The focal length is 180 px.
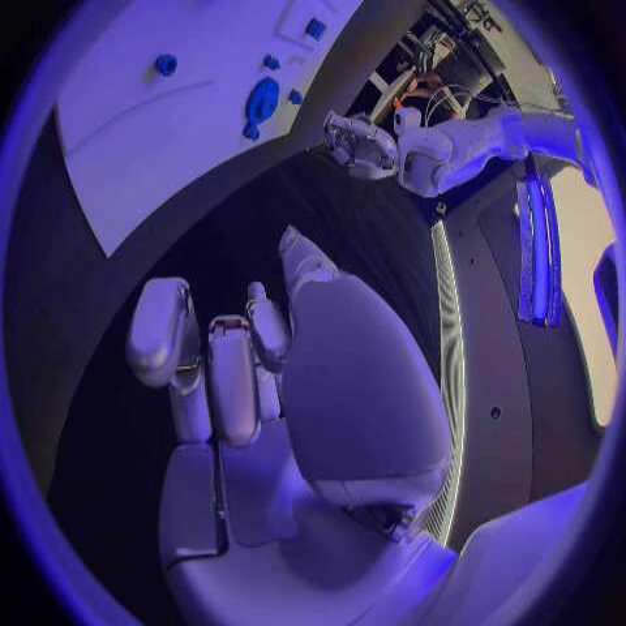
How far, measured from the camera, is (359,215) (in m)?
1.179

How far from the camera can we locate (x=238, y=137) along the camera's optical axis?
0.206 meters

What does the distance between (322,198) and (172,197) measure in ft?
3.230

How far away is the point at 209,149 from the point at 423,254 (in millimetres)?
2155

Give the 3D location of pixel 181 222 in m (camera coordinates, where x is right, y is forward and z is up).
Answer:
(-0.205, 0.227, 0.117)

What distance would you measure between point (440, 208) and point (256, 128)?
9.972ft

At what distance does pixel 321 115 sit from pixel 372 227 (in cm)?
95.5

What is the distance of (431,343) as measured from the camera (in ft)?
4.612

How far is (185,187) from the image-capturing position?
0.606 ft

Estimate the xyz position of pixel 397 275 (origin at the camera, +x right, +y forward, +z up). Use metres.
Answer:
(0.707, 1.290, 0.235)

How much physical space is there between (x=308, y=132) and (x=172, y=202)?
17.26 inches

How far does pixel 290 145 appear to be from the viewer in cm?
39.7

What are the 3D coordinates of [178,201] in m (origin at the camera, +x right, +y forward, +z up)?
(-0.184, 0.189, 0.125)

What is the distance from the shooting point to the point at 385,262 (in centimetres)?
123.5

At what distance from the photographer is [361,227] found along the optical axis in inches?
45.75

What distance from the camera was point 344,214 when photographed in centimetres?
108.9

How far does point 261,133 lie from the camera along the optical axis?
249 mm
